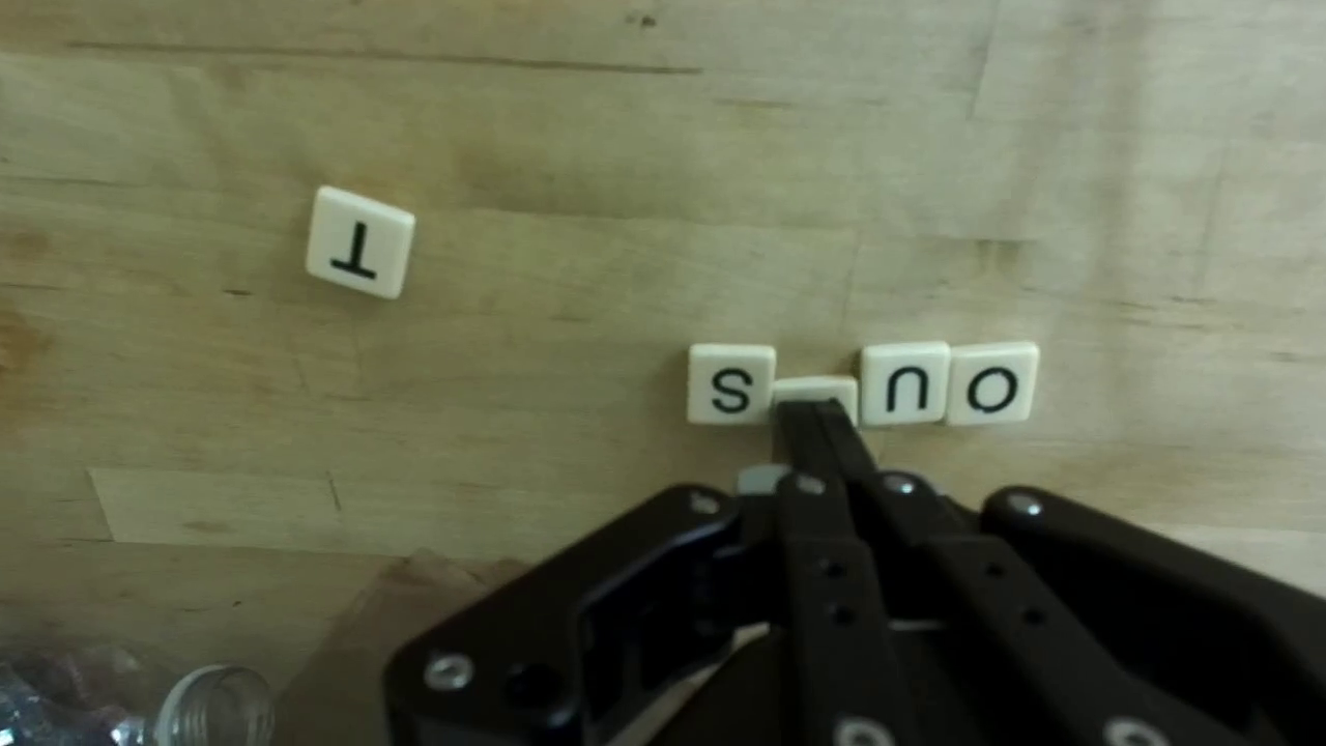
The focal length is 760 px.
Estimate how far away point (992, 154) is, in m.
0.146
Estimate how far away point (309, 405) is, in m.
0.175
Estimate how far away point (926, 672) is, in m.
0.088
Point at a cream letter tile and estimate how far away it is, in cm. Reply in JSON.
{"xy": [826, 386], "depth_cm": 16.9}
